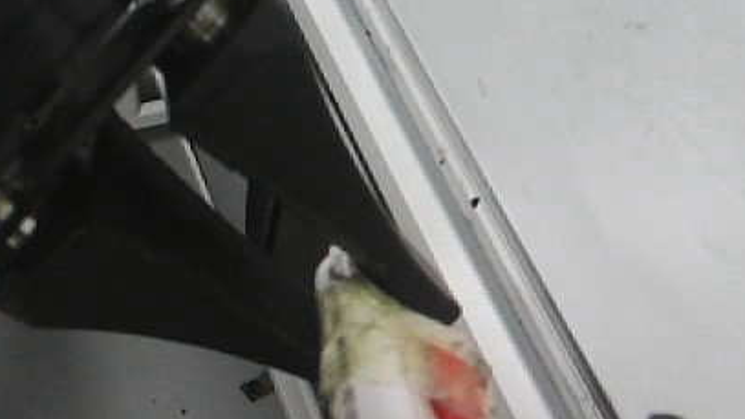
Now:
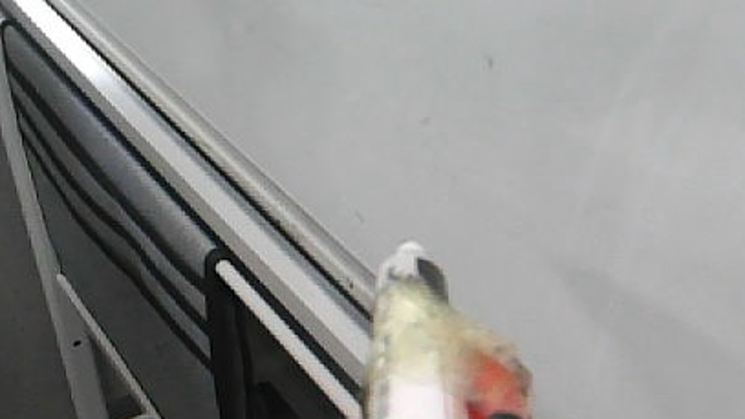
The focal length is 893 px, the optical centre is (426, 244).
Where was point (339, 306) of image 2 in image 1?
[418, 162]
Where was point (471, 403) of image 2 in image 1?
moved
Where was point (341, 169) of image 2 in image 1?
[477, 17]
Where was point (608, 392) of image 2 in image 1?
out of view
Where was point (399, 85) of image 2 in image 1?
out of view
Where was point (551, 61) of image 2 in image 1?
out of view
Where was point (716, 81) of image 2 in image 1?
out of view
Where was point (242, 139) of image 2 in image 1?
out of view
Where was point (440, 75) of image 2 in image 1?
out of view
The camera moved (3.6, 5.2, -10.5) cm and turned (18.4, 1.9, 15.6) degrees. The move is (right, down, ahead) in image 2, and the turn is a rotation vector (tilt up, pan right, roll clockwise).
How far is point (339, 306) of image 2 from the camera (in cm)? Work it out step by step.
In image 1: (418, 162)
Lens distortion: small
With the camera's turn undone = (418, 162) rotated by (-18.4, -1.9, -15.6) degrees = (405, 459)
Disparity in y = 459 − 306 = 153 px
Pixels from centre = 459 − 244 = 215 px
Depth = (focal length × move down − pixels from centre × move ahead) ÷ disparity = (893 × 5.2 − 215 × (-10.5)) ÷ 153 = (4643.6 − (-2257.5)) ÷ 153 = 6901.1 ÷ 153 = 45.1 cm
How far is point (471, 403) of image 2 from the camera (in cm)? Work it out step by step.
In image 1: it moved, so can't triangulate
Depth by eye ≈ 12.4 cm
